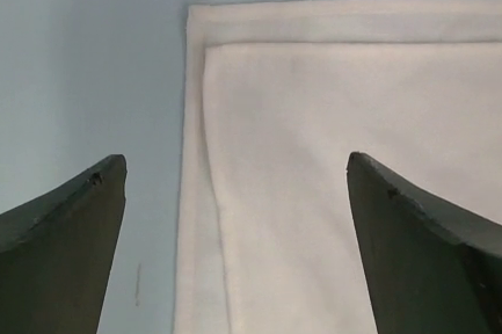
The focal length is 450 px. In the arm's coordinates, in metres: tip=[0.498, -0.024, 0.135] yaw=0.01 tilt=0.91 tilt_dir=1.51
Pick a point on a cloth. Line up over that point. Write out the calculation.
Cloth: at (478, 96)
Where the gripper would land: (219, 146)
Error right in the picture ≈ 0.167 m
Error up in the picture ≈ 0.029 m
Picture right, in the arm's axes = (cos(yaw), sin(yaw)) = (cos(0.01), sin(0.01)) = (1.000, 0.010)
Picture up, in the arm's axes = (-sin(yaw), cos(yaw)) = (-0.010, 1.000)
Move = error right * picture right + error up * picture up = 0.167 * (1.000, 0.010) + 0.029 * (-0.010, 1.000) = (0.167, 0.031) m
Goal = tip + move = (0.498, -0.024) + (0.167, 0.031) = (0.665, 0.007) m
Length of the move = sqrt(0.167^2 + 0.031^2) = 0.170 m
Lined up before the move (within 0.02 m)? 0.170 >= 0.02, so no
